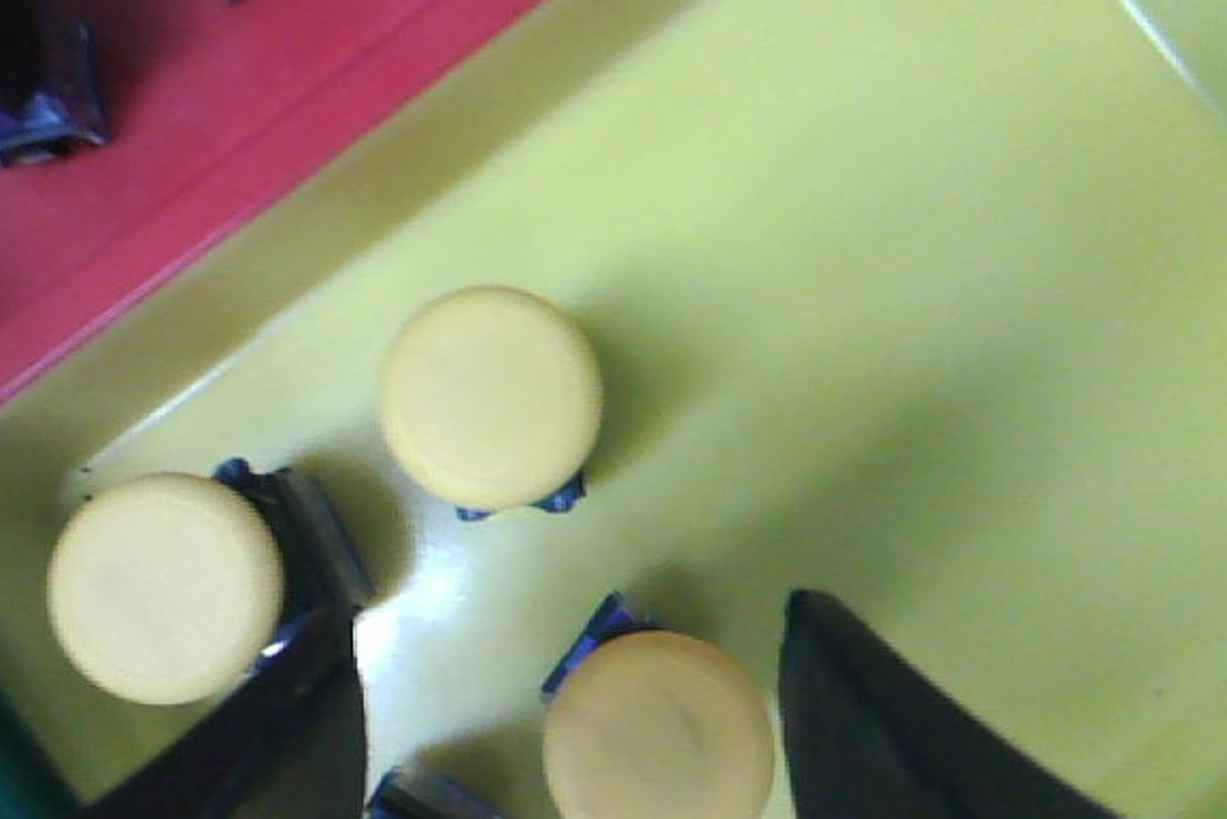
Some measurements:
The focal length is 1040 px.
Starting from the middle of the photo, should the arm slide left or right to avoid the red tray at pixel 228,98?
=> Right
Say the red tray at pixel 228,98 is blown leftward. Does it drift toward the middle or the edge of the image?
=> The edge
